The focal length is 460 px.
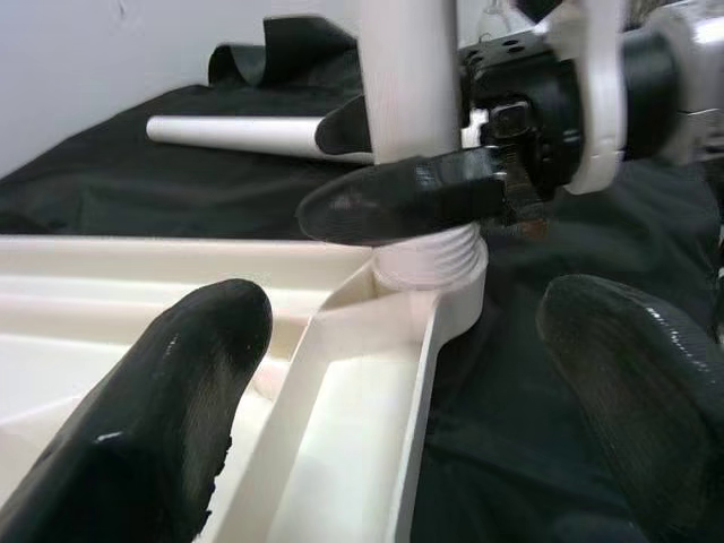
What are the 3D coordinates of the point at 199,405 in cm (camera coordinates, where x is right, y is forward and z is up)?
(-2.5, 6.8, -2.0)

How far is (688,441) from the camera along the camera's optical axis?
61 mm

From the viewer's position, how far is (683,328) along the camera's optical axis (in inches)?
2.70

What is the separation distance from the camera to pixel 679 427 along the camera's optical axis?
62mm

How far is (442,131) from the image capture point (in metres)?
0.156

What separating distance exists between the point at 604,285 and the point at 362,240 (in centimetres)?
8.8

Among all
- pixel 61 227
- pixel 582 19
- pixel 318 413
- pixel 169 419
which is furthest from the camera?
pixel 61 227

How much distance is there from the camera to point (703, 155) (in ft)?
0.524

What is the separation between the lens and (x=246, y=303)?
91 mm

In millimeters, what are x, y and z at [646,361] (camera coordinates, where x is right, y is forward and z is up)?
(43, 69, -14)

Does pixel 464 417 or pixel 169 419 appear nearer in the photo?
pixel 169 419

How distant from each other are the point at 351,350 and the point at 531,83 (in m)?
0.126

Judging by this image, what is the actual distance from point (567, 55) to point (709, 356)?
115 millimetres

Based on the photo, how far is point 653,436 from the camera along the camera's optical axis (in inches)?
2.66

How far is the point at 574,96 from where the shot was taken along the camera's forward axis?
144mm

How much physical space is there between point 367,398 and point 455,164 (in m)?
0.100

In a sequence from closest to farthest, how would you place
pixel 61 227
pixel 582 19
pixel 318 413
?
pixel 582 19 < pixel 318 413 < pixel 61 227

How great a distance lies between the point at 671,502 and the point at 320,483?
4.96 inches

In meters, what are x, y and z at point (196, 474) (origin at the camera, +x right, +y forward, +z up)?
(-0.025, 0.066, -0.030)

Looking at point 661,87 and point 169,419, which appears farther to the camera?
point 661,87

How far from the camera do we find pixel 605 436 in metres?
0.080

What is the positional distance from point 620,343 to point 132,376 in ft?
0.246
